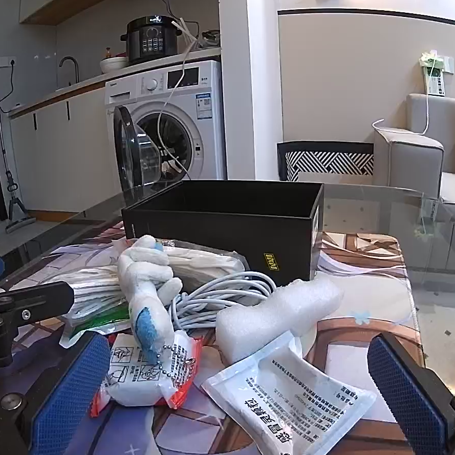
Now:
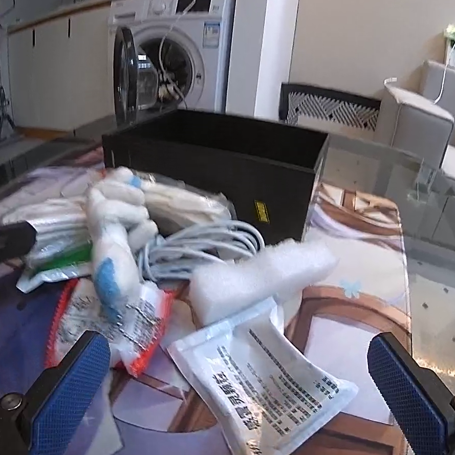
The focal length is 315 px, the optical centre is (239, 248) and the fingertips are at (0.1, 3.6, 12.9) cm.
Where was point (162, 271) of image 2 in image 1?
[189, 322]
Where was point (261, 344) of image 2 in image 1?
[284, 370]
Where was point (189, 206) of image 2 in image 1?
[207, 263]
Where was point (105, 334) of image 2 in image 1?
[145, 374]
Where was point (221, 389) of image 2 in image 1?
[253, 412]
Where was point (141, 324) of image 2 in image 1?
[176, 363]
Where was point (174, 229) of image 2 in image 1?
[195, 285]
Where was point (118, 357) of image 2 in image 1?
[159, 393]
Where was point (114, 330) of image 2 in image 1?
[154, 370]
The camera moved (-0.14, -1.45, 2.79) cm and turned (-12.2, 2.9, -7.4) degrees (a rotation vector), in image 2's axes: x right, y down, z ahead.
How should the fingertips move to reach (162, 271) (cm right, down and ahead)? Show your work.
In image 1: (189, 322)
Lens distortion: too large to triangulate
Depth ≈ 19.0 cm
Right of the camera = (x - centre x) · depth / focal length = (162 - 239) · 19.0 / 315 = -4.6 cm
Down from the camera = (y - centre y) · depth / focal length = (271 - 248) · 19.0 / 315 = 1.4 cm
Offset = (right, down, depth) - fingertips = (-4.6, 1.4, 19.0) - (0.1, 3.6, 12.9) = (-4.7, -2.2, 6.1) cm
Between the fingers? no
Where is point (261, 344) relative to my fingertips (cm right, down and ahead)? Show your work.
In image 1: (284, 370)
Lens distortion: too large to triangulate
Depth ≈ 16.0 cm
Right of the camera ≈ 1.1 cm
Down from the camera ≈ 5.1 cm
Offset = (right, down, depth) - fingertips = (1.1, 5.1, 16.0) - (0.1, 3.6, 12.9) = (1.0, 1.5, 3.1) cm
Between the fingers? no
